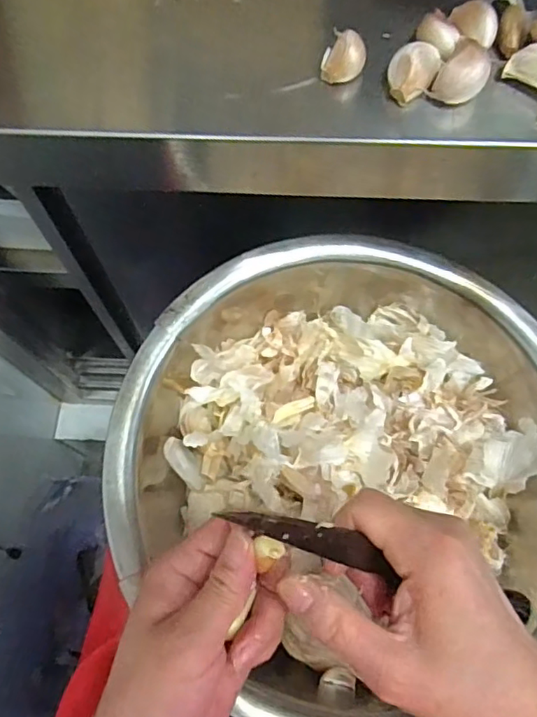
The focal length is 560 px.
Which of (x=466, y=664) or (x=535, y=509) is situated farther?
(x=535, y=509)

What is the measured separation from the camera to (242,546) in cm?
25.6

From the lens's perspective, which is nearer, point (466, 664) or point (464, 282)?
point (466, 664)

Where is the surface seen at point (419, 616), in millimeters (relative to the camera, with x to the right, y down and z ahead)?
(63, 108, 233)

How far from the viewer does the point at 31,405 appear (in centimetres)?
81.3

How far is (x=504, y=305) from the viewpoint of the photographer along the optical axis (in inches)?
15.68

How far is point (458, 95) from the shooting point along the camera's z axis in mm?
295

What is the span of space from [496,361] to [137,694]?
0.33 metres

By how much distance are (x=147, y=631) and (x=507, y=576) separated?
267 mm

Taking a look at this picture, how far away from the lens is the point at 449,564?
233 mm

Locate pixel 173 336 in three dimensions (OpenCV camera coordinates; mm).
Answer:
(-65, -15, 382)

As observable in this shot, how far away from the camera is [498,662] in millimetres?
227

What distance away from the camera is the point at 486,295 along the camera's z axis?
1.314ft

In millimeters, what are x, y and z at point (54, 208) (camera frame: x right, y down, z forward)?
(-180, -126, 468)

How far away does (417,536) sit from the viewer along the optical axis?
0.788ft

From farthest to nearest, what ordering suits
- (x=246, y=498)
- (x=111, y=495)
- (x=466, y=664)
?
(x=246, y=498) → (x=111, y=495) → (x=466, y=664)

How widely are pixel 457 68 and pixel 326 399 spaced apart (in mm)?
234

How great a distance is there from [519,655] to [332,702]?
0.15 meters

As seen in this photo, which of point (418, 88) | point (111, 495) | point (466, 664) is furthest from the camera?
point (111, 495)

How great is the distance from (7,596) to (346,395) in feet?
1.90

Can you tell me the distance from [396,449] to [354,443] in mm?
35

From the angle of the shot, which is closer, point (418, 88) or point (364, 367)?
point (418, 88)

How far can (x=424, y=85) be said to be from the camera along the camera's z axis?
0.30m
